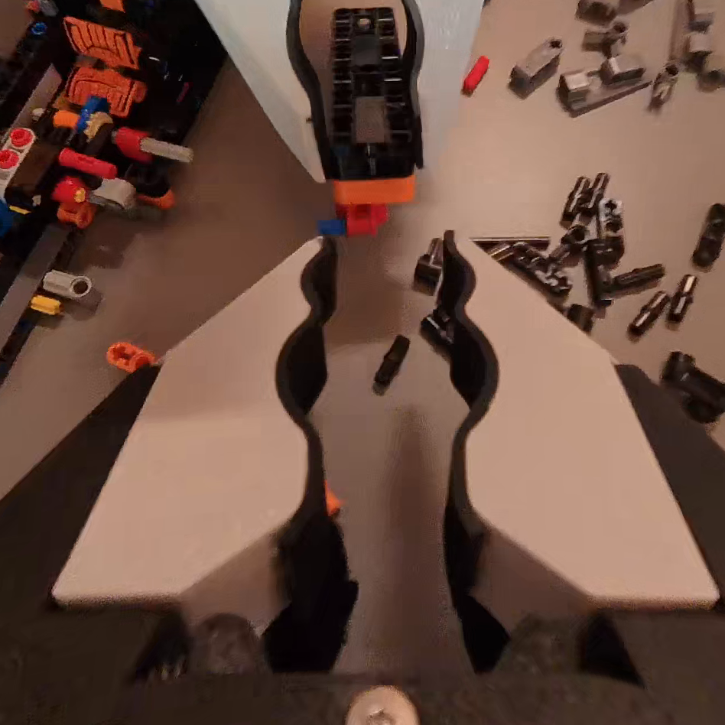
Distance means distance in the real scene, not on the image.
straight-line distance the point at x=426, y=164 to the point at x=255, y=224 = 72 mm.
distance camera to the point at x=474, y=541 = 74 mm.
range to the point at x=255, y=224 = 210 mm.
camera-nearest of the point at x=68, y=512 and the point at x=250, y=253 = The point at x=68, y=512.
